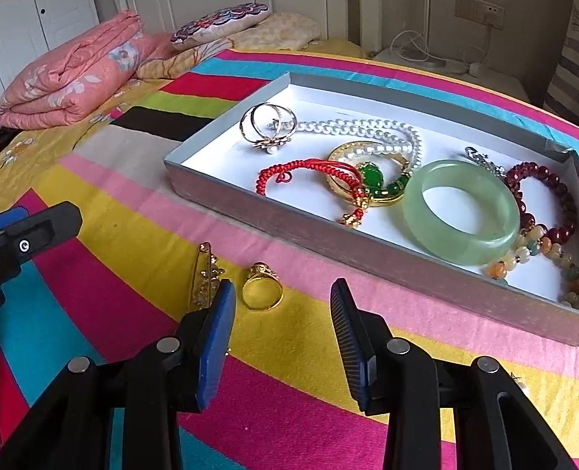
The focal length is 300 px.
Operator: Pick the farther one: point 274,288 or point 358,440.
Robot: Point 274,288
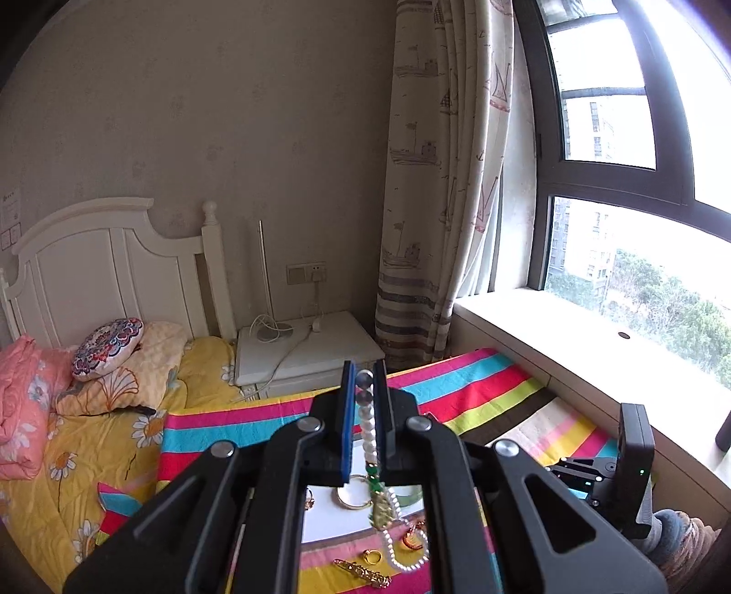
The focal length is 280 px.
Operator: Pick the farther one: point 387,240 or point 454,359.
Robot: Point 387,240
